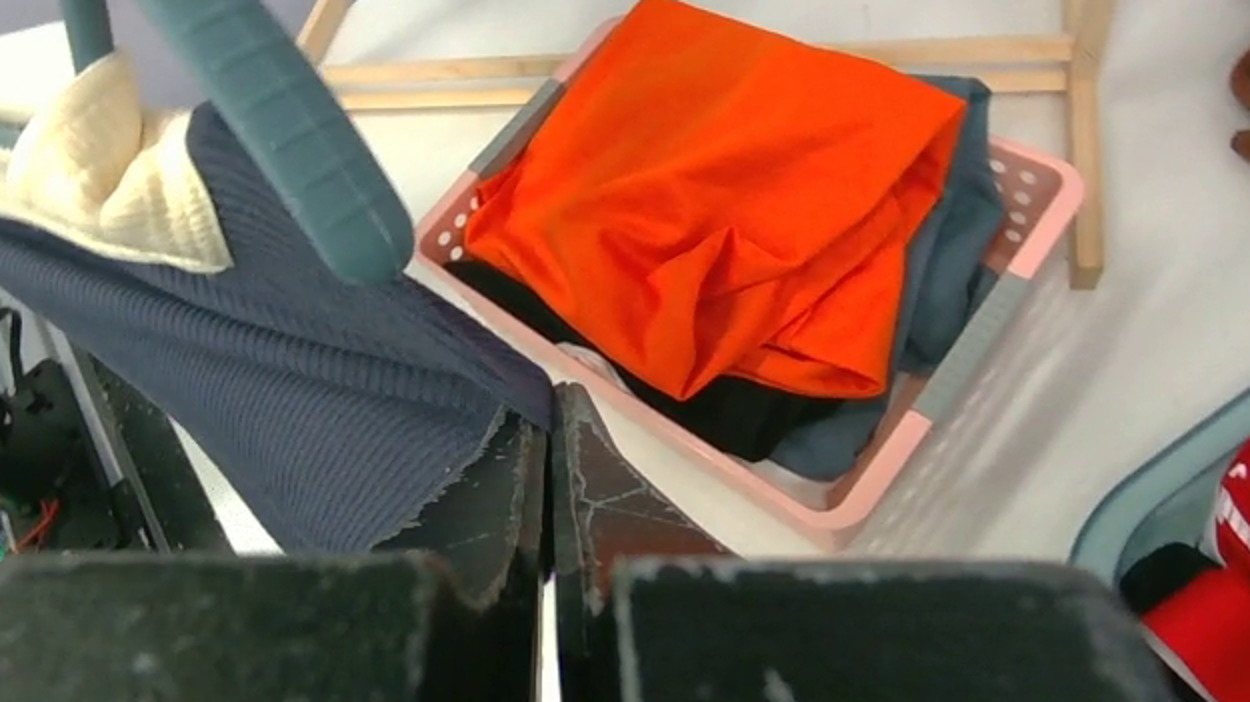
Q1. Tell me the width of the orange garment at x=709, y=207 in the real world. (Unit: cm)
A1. It's about 22.6 centimetres across.

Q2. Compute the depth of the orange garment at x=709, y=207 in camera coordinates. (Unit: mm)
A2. Looks like 429 millimetres.

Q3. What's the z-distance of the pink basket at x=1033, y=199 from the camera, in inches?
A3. Looks like 16.4 inches.

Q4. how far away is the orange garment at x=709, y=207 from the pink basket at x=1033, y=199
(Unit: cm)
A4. It's about 15.6 centimetres.

